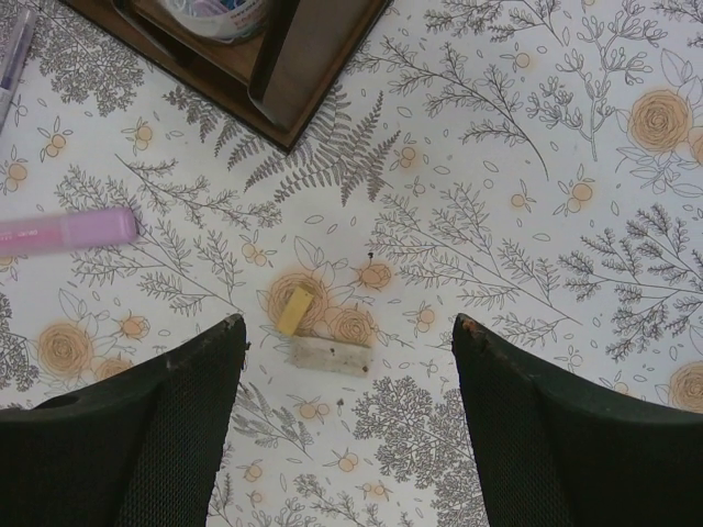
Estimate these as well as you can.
### Tell me how far into the scene the spot at (x=610, y=66) sits, measured from the camera.
A. 13 cm
B. 27 cm
B

### distance from camera to the spot at (x=84, y=453)?
A. 28 cm
B. 13 cm
C. 3 cm
D. 6 cm
D

### What depth does the camera see the spot at (x=51, y=58) at?
A. 16 cm
B. 29 cm
C. 9 cm
D. 52 cm
B

